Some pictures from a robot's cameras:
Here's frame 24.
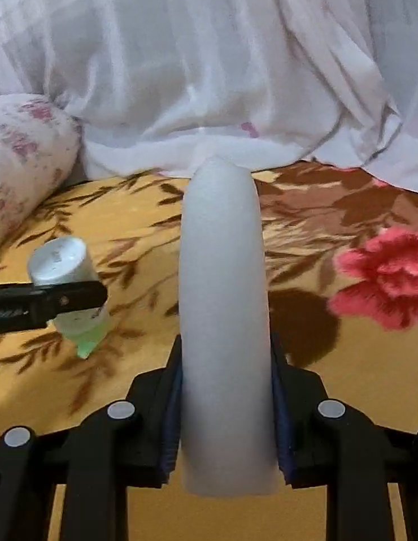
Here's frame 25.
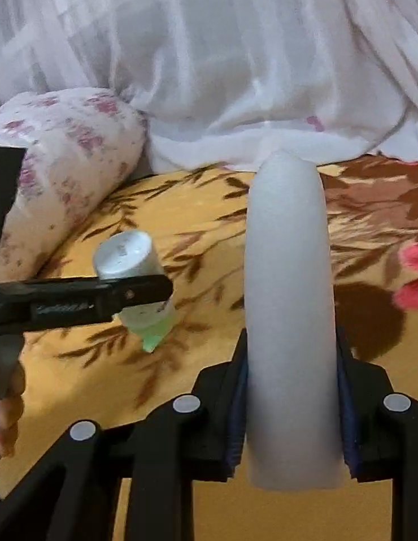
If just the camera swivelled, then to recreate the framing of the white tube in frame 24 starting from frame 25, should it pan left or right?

right

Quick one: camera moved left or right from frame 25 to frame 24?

right

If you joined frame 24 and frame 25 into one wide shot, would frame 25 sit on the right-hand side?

no

